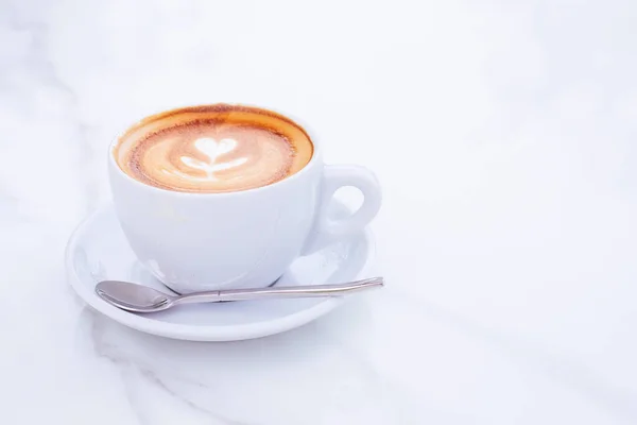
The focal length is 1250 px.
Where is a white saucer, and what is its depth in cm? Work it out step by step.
Position in the image: (208, 320)
Opposite edges: (68, 277), (365, 275)
Size in pixels = √((365 − 68)² + (277 − 275)²) = 297 px
Physical size ≈ 13.9 cm
Depth = focal length × physical size ÷ size in pixels = 1250 × 13.9 ÷ 297 = 58.5 cm
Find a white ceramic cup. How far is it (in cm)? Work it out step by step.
Position in the image: (238, 224)
Opposite edges: (127, 237), (378, 205)
Size in pixels = √((378 − 127)² + (237 − 205)²) = 253 px
Physical size ≈ 11.3 cm
Depth = focal length × physical size ÷ size in pixels = 1250 × 11.3 ÷ 253 = 55.8 cm
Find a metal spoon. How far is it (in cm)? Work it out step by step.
Position in the image: (166, 301)
Opposite edges: (98, 294), (382, 284)
Size in pixels = √((382 − 98)² + (294 − 284)²) = 284 px
Physical size ≈ 12.7 cm
Depth = focal length × physical size ÷ size in pixels = 1250 × 12.7 ÷ 284 = 55.9 cm
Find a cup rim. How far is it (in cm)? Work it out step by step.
Position in the image: (229, 193)
Opposite edges: (108, 159), (321, 149)
Size in pixels = √((321 − 108)² + (159 − 149)²) = 213 px
Physical size ≈ 9.7 cm
Depth = focal length × physical size ÷ size in pixels = 1250 × 9.7 ÷ 213 = 56.9 cm
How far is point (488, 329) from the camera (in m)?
0.568
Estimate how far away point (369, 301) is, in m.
0.588
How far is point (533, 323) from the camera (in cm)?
57.3
